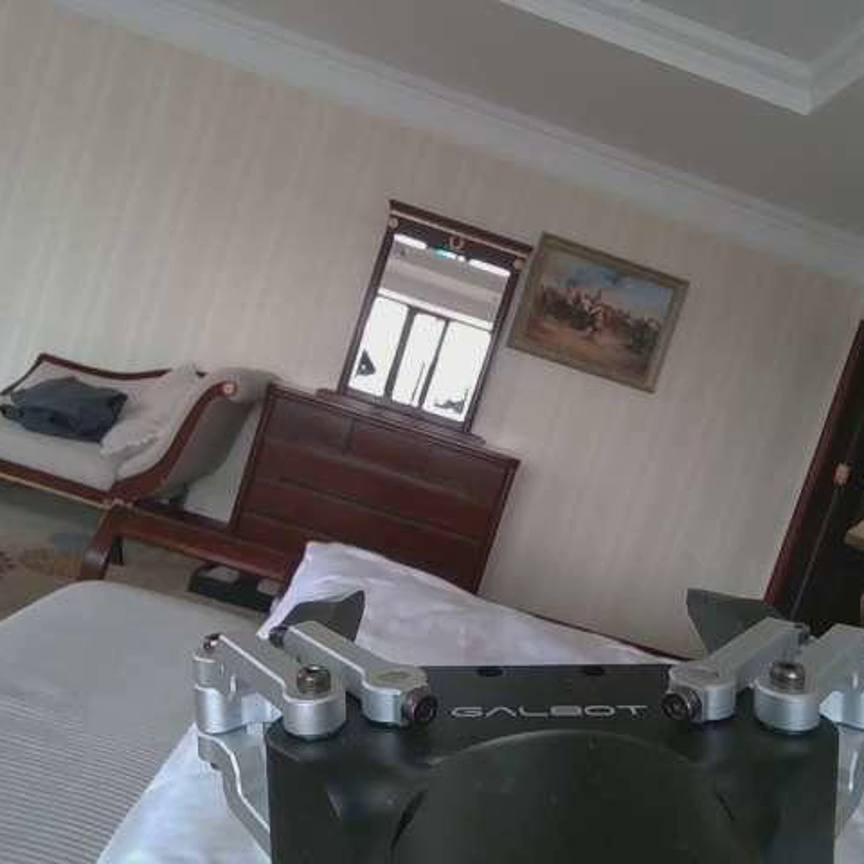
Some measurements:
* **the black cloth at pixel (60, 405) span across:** 0.27 m
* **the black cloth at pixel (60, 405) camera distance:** 2.92 m
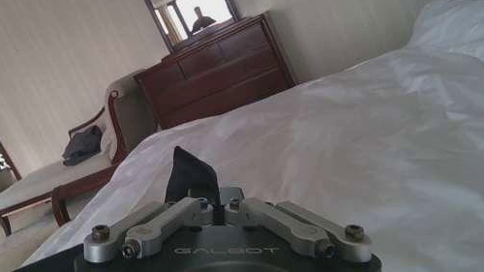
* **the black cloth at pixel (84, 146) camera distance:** 3.32 m
